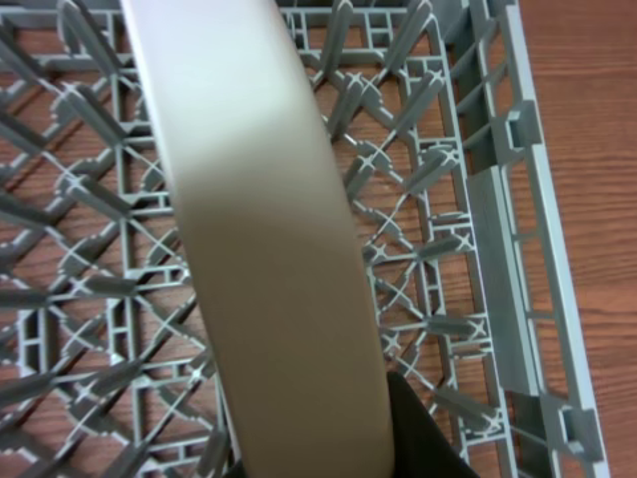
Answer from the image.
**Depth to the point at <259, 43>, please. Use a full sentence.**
The camera is separated from the point at <259, 43> by 6.1 cm.

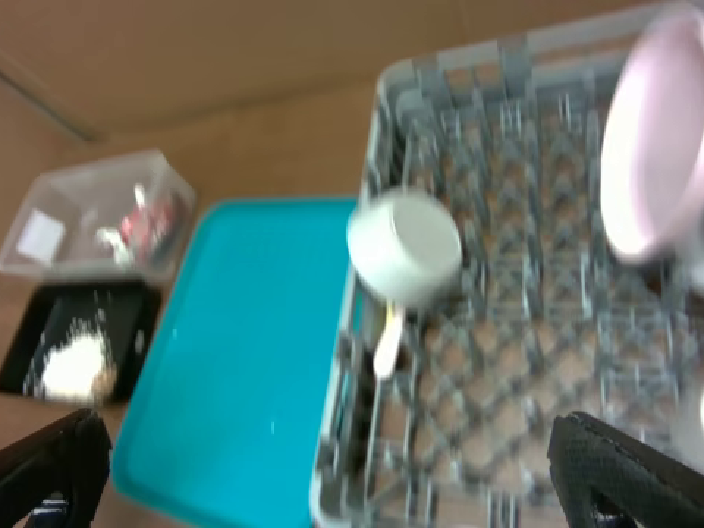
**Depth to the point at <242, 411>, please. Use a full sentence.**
The camera is separated from the point at <242, 411> by 56.2 cm.

